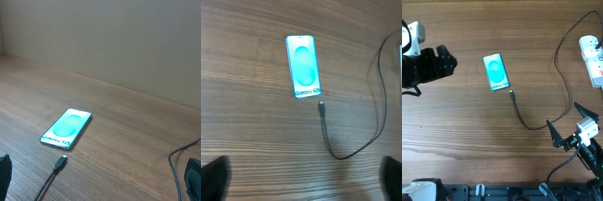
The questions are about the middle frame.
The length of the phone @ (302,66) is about 6 inches.
